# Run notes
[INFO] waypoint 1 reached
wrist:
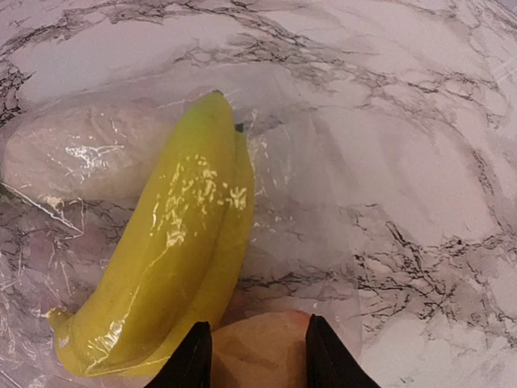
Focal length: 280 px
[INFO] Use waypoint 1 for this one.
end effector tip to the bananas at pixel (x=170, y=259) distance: 42 mm
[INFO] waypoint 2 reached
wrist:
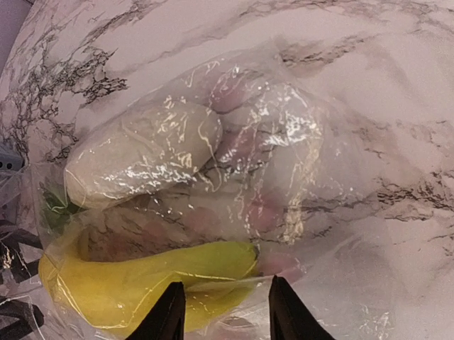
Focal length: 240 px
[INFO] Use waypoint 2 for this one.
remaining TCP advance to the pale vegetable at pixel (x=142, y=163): 59 mm
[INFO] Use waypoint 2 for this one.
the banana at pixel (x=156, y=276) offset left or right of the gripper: 31 mm to the left
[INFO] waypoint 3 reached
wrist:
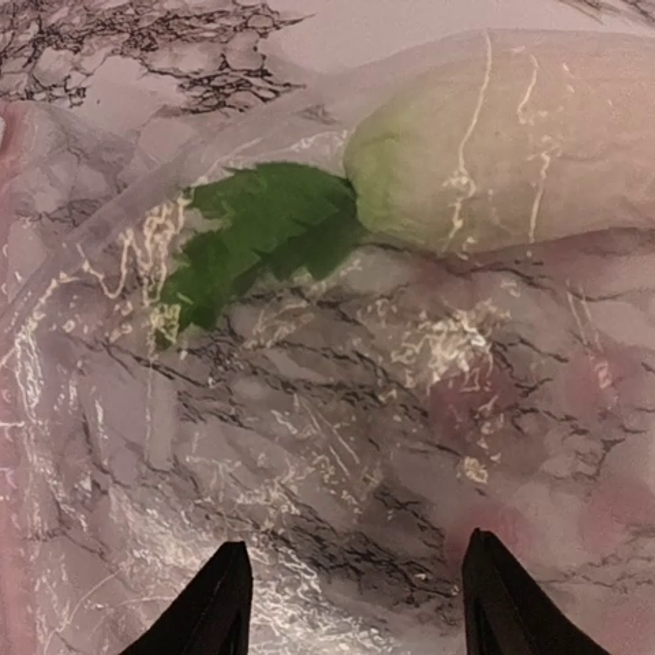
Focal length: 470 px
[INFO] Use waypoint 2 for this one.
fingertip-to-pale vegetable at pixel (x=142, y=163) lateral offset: 47 mm to the left
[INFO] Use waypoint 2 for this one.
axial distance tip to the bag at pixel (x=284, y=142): 73 mm
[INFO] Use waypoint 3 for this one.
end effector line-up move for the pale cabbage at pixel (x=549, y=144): 42 mm to the right / 82 mm up
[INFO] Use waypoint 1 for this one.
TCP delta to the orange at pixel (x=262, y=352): 1 mm to the right / 0 mm down / 9 mm back
